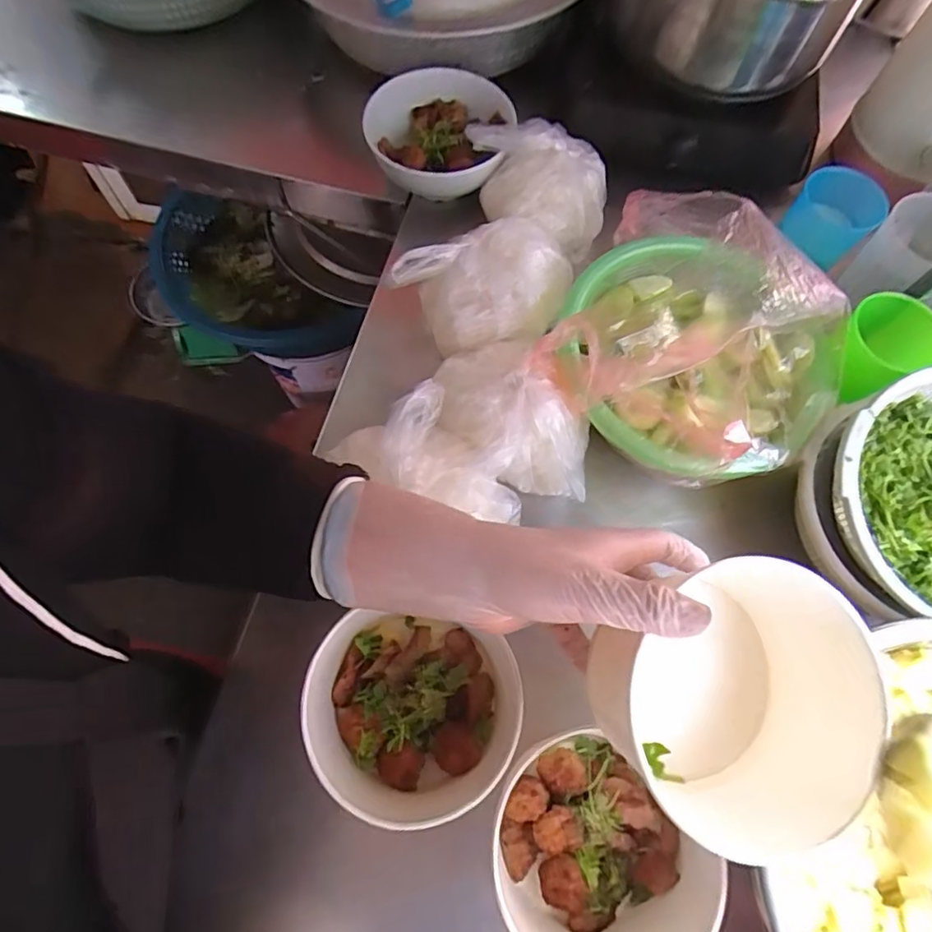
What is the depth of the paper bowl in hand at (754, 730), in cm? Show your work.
Endpoints: (745, 555), (745, 866)
Real size ≈ 17.0 cm
Size in pixels = 866 − 555 = 311 px
Focal length ≈ 570 px
Distance from the camera = focal length × real size / size in pixels = 570 × 17.0 / 311 = 31.2 cm
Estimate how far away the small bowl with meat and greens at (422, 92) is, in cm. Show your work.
Endpoints: (362, 121), (517, 121)
Real size ≈ 15.8 cm
Size in pixels = 517 − 362 = 155 px
Distance from the camera = focal length × real size / size in pixels = 570 × 15.8 / 155 = 58.1 cm
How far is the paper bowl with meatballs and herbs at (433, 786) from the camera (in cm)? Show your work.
Endpoints: (300, 720), (523, 720)
Real size ≈ 15.6 cm
Size in pixels = 523 − 300 = 223 px
Distance from the camera = focal length × real size / size in pixels = 570 × 15.6 / 223 = 39.9 cm
